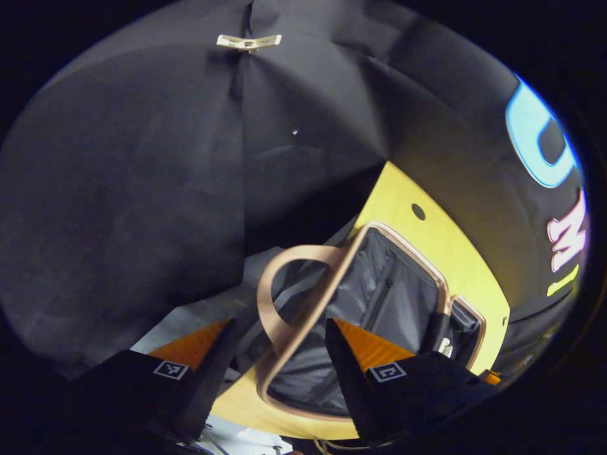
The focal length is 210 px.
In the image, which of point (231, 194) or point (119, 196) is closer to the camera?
point (119, 196)

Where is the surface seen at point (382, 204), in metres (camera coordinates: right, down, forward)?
(0.177, -0.058, 0.427)

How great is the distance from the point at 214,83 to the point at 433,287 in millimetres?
532

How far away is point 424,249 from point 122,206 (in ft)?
2.08

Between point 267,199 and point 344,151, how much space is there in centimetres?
27.0

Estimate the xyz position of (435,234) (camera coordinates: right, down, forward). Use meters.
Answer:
(0.351, 0.020, 0.455)

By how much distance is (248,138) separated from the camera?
0.36 metres

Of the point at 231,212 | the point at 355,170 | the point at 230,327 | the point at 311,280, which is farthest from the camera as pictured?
the point at 355,170

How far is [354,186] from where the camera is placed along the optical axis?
0.67 meters

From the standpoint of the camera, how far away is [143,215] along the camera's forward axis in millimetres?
295

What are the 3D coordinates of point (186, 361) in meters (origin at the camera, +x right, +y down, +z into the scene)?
(-0.053, 0.072, 0.063)

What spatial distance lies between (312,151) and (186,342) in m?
0.53

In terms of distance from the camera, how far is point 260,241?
30.44 inches

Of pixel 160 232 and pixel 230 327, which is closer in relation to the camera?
pixel 230 327

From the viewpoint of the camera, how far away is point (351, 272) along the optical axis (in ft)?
0.78

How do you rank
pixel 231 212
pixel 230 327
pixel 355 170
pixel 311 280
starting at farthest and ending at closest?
1. pixel 355 170
2. pixel 231 212
3. pixel 311 280
4. pixel 230 327

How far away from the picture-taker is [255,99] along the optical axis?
0.30 m

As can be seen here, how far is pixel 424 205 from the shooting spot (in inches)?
19.57

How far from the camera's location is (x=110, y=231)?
0.834 feet

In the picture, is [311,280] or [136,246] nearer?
[311,280]

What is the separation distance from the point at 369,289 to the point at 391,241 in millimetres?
96

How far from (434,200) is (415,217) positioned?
0.14 m

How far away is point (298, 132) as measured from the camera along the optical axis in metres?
0.43
